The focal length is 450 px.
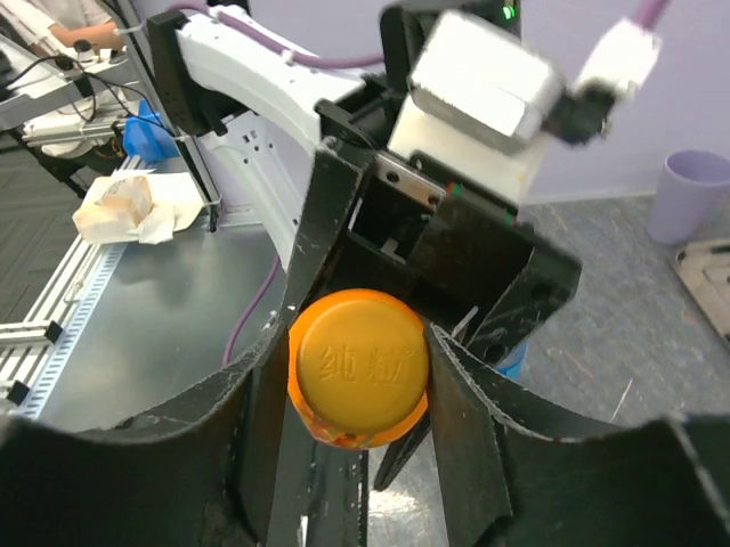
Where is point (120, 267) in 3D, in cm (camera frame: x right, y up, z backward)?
(-44.8, 1.3, -81.7)

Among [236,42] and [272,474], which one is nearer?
[272,474]

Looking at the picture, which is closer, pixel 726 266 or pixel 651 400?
pixel 651 400

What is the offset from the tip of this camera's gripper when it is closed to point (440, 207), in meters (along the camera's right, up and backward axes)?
(0.033, 0.047, -0.027)

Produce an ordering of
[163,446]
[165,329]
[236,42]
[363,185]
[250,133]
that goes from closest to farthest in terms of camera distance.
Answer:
1. [163,446]
2. [363,185]
3. [236,42]
4. [250,133]
5. [165,329]

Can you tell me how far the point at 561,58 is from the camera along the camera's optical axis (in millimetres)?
673

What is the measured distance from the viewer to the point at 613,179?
2.737ft

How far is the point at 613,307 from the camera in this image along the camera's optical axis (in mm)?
629

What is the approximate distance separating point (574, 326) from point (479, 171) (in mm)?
517

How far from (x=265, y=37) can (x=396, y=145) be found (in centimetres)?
23.5

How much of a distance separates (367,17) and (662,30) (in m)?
0.43

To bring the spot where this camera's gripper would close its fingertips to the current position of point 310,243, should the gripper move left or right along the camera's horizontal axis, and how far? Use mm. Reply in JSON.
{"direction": "left", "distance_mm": 20}

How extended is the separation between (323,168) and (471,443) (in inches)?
4.72

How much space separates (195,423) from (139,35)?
27.76 inches

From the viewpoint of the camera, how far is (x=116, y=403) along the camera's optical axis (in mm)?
625

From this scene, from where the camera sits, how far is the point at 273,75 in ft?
1.09

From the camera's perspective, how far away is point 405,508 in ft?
1.61

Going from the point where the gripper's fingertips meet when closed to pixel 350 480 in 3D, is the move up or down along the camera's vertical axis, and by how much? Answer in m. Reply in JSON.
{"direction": "down", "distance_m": 0.219}

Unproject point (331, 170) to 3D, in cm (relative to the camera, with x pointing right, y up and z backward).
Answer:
(-1.2, 4.0, -17.3)

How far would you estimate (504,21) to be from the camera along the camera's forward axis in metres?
0.20

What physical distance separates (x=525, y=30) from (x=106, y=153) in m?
1.13

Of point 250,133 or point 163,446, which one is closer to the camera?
point 163,446

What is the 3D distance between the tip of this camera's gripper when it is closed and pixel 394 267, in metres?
0.06

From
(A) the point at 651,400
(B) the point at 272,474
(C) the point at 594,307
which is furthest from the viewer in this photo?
(C) the point at 594,307

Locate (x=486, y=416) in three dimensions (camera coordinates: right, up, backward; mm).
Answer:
(22, -25, -78)

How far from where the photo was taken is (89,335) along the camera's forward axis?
28.19 inches

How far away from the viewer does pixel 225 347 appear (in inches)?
26.30
